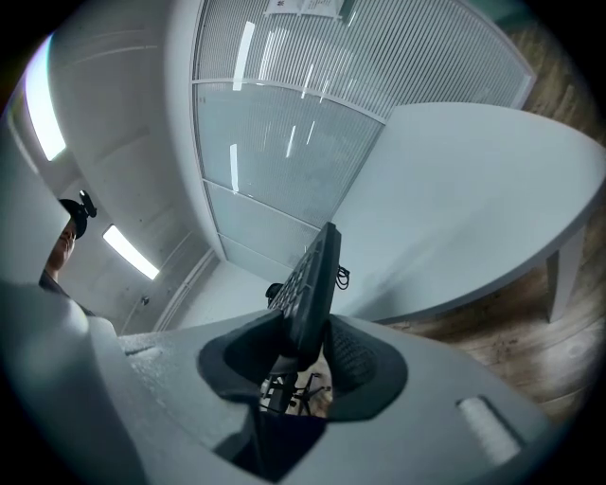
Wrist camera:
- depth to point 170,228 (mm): 2808
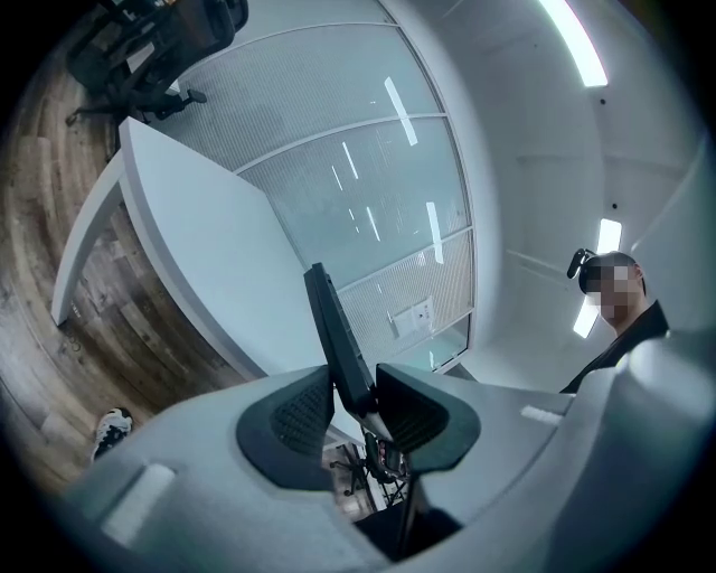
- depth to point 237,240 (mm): 443
